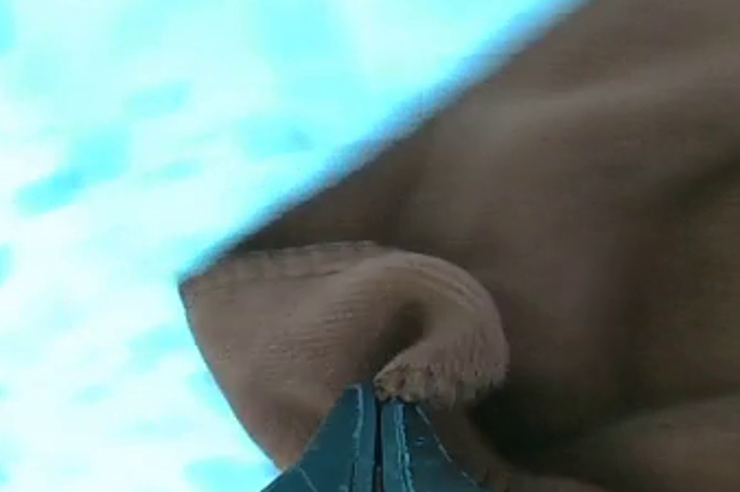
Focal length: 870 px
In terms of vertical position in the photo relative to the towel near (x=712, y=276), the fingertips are further down.
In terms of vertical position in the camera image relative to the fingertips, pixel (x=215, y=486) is further down.
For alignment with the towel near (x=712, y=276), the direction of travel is right.
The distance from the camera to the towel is 7 in.
